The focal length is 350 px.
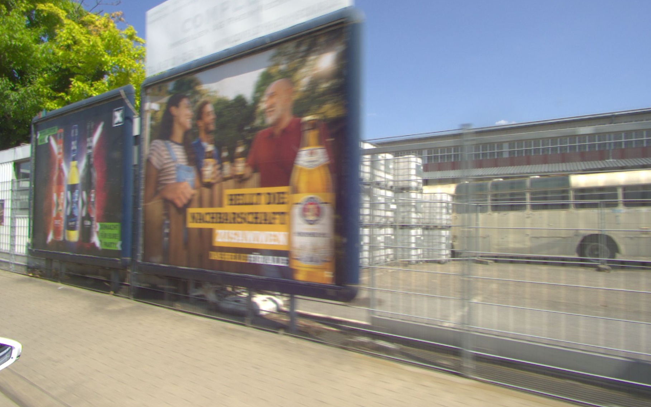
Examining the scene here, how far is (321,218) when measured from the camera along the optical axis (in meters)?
3.67

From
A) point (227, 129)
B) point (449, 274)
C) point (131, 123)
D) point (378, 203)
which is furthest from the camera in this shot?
point (449, 274)

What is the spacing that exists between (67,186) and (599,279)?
12011mm

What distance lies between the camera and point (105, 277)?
6.08m

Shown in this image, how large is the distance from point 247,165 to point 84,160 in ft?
13.5

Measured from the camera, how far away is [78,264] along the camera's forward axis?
25.2 ft

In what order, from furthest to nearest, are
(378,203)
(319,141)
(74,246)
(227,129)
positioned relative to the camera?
(74,246)
(227,129)
(319,141)
(378,203)

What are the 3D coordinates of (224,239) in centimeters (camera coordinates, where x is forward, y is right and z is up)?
(441, -125, -44)

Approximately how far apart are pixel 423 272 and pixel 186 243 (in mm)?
6319

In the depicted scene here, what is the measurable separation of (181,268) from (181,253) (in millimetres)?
212

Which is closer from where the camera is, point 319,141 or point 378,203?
point 378,203

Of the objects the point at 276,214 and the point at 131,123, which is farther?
the point at 131,123

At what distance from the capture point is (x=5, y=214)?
8.60 meters

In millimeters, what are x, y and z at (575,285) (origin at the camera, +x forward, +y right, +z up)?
(7530, 5440, -1706)

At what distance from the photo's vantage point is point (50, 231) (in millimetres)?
7135

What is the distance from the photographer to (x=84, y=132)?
657 cm

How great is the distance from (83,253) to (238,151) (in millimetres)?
4007

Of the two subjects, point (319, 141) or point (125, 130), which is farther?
point (125, 130)

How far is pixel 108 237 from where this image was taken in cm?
593

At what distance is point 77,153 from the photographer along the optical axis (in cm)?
661

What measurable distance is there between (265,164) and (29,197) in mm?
6915

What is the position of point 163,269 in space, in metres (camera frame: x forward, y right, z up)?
(4.93, -2.25, -0.88)

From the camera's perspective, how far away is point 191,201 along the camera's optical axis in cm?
481
